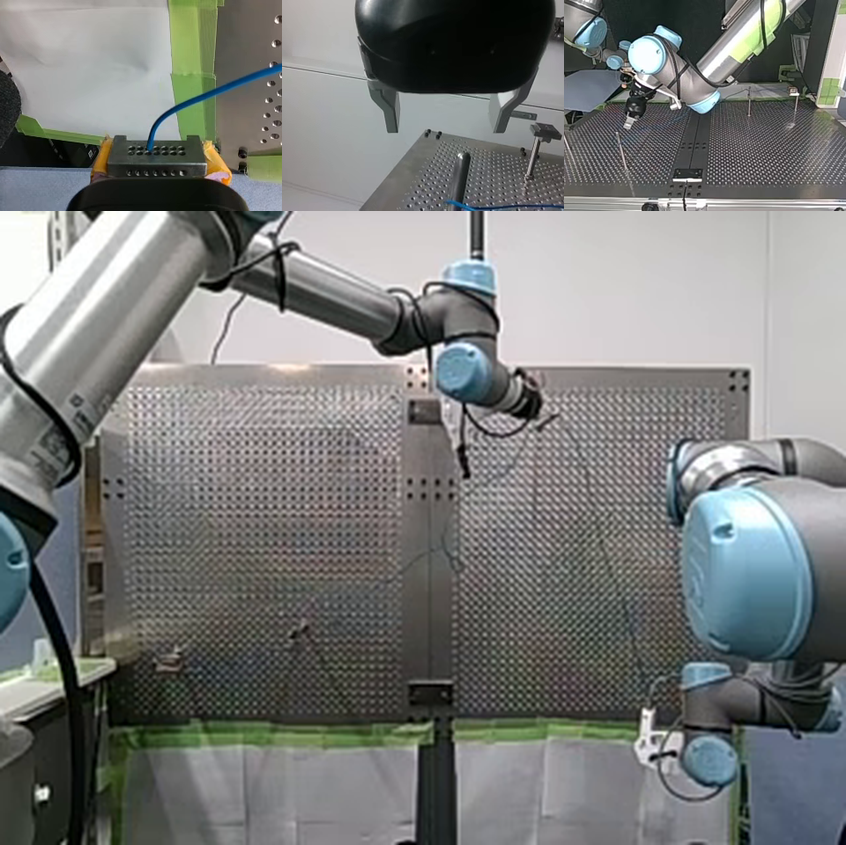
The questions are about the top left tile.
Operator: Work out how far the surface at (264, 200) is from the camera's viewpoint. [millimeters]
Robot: 362 millimeters
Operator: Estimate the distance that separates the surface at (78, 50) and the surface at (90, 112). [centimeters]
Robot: 9.7 centimeters
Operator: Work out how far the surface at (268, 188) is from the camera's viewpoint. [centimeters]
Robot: 34.4 centimeters
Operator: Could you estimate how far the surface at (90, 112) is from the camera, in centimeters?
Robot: 36.7 centimeters
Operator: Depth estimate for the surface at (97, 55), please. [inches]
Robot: 11.5 inches
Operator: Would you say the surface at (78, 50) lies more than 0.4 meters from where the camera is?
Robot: no
